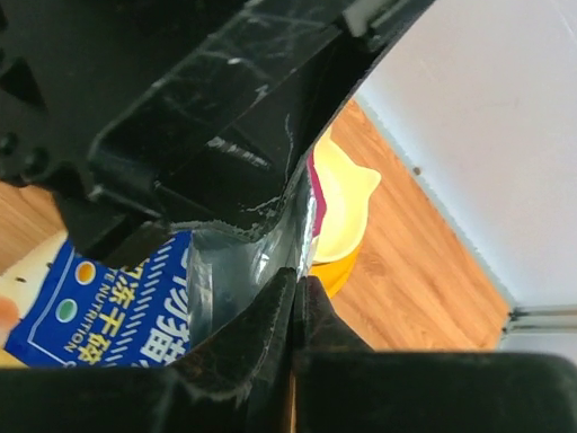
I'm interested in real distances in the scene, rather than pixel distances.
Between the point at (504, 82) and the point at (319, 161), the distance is 8.6 inches.
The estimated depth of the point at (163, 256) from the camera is 8.9 inches.
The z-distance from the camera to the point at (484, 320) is 25.9 inches.
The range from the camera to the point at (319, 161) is 19.7 inches.
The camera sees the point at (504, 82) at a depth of 20.0 inches.
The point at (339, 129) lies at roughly 22.5 inches from the camera.
